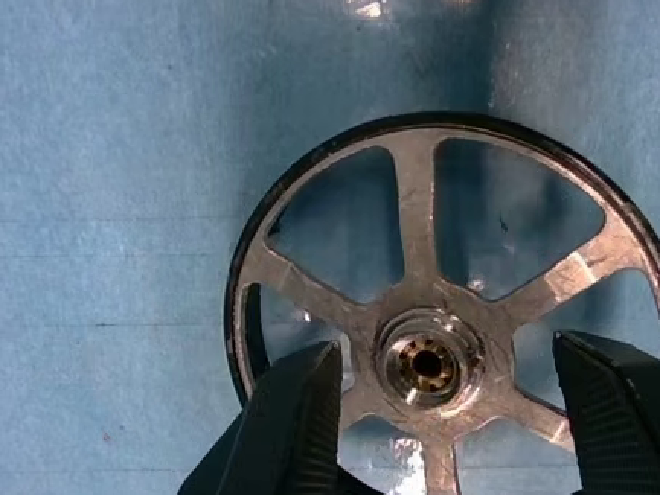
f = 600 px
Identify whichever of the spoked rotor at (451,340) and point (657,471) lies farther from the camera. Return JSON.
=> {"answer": "spoked rotor at (451,340)"}
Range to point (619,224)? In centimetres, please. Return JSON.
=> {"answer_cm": 9.1}
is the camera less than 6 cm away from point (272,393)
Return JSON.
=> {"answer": false}
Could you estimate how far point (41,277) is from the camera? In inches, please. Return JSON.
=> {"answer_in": 5.6}
